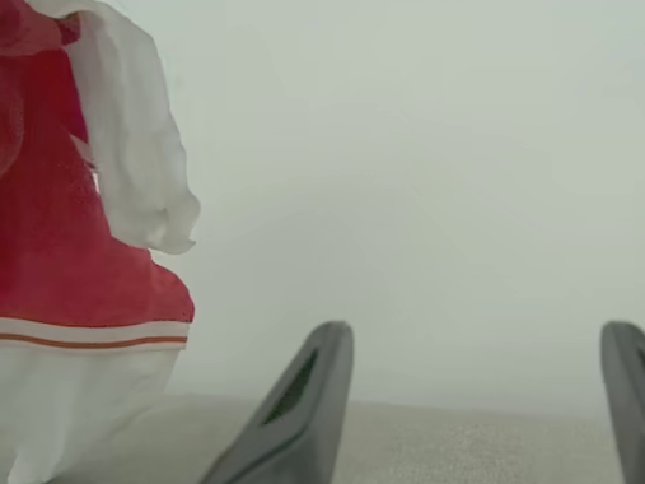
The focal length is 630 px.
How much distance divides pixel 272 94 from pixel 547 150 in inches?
10.74

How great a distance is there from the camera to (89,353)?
383 mm

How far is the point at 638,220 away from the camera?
1.777 ft

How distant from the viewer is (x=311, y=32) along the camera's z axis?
0.620 m

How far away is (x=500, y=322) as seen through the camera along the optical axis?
24.08 inches

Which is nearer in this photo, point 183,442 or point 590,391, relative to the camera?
point 183,442

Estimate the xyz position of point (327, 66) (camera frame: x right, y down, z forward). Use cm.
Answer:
(0.7, -16.6, 62.0)

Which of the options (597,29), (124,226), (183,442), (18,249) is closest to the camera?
(124,226)

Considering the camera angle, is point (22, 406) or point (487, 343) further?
point (487, 343)

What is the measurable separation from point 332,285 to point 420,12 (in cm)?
28.2

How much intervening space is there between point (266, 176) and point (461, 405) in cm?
31.5

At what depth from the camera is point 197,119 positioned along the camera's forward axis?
2.233 feet

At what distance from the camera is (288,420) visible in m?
0.086

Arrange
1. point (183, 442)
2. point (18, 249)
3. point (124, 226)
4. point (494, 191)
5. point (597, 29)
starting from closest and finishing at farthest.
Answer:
point (124, 226) → point (18, 249) → point (183, 442) → point (597, 29) → point (494, 191)

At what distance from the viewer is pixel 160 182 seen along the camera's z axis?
0.987 feet

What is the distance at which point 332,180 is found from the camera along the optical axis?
2.108ft

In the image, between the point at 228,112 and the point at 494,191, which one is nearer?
the point at 494,191

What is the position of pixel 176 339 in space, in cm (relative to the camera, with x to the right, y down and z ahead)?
(-8.9, 6.1, 41.0)

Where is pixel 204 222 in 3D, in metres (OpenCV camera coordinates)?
(-0.121, -0.020, 0.704)

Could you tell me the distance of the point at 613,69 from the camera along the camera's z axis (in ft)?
1.721

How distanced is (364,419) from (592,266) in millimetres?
274

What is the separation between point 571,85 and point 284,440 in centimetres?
53.9

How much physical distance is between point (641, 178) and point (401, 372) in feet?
1.045
